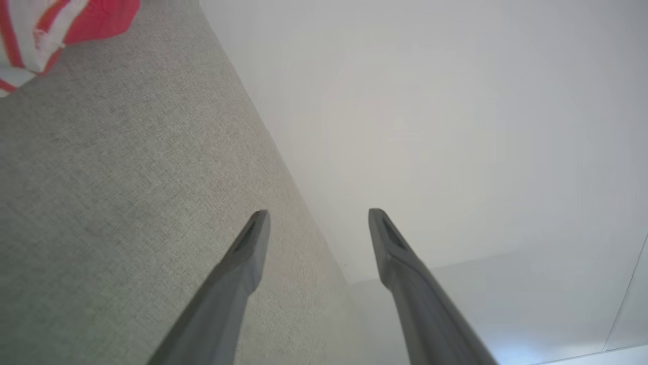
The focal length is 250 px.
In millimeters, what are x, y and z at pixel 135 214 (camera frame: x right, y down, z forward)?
(-116, 24, 152)

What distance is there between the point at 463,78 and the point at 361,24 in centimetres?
21.5

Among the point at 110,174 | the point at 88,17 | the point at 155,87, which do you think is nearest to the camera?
the point at 88,17

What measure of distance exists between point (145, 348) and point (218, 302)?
0.123 metres

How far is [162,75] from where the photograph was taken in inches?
8.26

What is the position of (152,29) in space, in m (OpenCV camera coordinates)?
(-0.152, -0.131, 0.217)

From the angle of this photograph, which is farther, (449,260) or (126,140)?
(449,260)

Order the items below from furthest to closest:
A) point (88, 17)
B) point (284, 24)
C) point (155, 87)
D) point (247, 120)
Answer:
point (284, 24)
point (247, 120)
point (155, 87)
point (88, 17)

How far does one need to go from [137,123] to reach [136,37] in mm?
82

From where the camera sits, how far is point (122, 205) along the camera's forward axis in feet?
0.482

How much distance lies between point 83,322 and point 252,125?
267 millimetres

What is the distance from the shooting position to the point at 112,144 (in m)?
0.152

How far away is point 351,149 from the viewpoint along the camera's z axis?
22.43 inches

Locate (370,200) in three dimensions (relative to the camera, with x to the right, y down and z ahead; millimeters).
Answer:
(125, 64, 638)

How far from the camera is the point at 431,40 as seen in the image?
42.8 cm

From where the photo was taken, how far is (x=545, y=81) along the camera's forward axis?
436 millimetres

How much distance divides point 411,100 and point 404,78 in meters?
0.046

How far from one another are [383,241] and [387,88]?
0.461 meters

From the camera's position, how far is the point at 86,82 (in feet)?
0.483

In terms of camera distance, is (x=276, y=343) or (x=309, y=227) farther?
(x=309, y=227)

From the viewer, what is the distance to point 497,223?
63.8 cm

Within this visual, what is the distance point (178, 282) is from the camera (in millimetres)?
165

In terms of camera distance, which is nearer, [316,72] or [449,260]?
[316,72]
